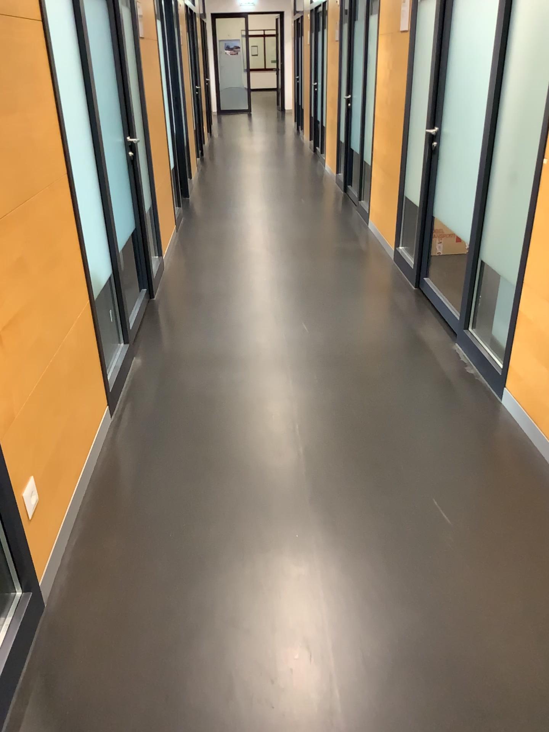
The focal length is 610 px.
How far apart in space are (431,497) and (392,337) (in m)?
1.41

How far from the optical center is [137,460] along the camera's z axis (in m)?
2.46

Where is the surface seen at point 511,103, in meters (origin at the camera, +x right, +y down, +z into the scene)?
(1.03, -1.10, 2.61)

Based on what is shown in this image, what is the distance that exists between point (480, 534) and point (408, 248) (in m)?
3.01

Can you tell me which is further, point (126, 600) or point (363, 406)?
point (363, 406)

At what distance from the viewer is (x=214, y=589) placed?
1.85 meters

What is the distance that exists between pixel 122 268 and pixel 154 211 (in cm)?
136

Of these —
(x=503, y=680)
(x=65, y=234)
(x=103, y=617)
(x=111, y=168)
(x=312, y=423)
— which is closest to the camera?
(x=503, y=680)

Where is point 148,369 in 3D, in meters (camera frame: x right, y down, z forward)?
(-0.65, 0.06, 3.19)

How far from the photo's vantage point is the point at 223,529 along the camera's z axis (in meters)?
2.09

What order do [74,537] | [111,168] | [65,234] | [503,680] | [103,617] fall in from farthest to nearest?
[111,168] > [65,234] > [74,537] > [103,617] > [503,680]

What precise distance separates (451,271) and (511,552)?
2.85 m

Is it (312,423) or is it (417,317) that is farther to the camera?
(417,317)

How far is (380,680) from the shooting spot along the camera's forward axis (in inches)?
61.8

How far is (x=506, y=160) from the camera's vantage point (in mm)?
2725

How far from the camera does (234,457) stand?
2.47 metres

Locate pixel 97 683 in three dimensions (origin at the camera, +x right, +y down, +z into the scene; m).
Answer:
(-0.46, 0.85, 1.58)

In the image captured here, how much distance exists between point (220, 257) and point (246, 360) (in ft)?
5.94

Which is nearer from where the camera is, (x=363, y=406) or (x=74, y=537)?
(x=74, y=537)

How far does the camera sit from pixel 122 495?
2273 mm

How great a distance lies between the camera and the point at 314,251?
4.94 meters

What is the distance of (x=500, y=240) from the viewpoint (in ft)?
9.33

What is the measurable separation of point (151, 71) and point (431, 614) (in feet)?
12.7
